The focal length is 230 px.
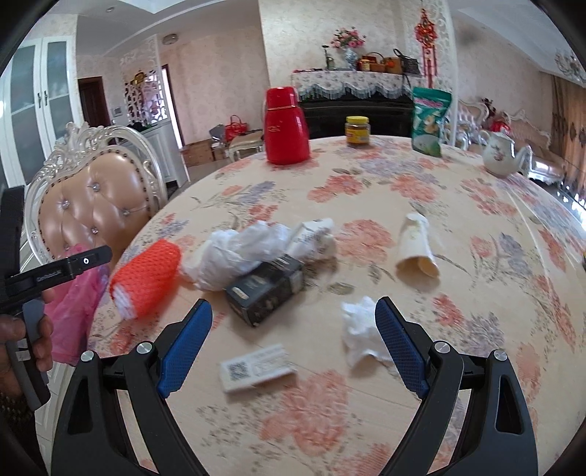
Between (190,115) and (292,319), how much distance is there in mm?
4403

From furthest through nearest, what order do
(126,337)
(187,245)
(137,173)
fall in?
(137,173)
(187,245)
(126,337)

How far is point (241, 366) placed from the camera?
18.0cm

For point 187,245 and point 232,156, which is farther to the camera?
point 232,156

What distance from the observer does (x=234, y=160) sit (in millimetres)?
2728

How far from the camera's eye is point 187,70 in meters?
2.84

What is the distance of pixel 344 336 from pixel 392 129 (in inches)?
100.67

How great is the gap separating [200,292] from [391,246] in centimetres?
28.1

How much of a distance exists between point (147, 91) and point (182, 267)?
3.57m

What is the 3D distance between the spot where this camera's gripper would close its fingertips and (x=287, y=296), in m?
0.13

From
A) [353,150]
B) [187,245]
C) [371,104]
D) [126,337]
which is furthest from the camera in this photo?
[371,104]

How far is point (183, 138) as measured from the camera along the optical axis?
3632mm

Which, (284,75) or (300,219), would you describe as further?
(284,75)

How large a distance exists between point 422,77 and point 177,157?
349.1 centimetres

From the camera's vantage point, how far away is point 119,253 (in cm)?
55.0

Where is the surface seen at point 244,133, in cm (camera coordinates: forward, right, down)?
(323.6, -80.2, -171.8)

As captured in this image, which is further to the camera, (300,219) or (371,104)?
(371,104)

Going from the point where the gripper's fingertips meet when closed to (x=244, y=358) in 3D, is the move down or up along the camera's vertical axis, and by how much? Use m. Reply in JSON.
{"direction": "down", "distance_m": 0.071}

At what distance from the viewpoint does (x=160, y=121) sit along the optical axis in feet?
8.19

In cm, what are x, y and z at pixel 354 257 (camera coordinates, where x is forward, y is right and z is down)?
(30.6, 8.3, 2.1)

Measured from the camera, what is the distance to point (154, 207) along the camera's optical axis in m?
0.59

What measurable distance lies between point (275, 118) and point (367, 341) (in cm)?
60.6

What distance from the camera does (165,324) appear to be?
0.24 m

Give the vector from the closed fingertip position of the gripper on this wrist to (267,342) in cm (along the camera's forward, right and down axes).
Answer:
(8.9, -3.0, 6.8)

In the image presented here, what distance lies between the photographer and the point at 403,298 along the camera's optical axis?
23.9 centimetres

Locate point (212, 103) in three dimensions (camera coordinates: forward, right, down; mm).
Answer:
(3296, -1472, -2470)

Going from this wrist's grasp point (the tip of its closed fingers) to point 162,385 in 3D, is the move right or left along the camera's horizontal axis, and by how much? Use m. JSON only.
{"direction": "left", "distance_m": 0.046}
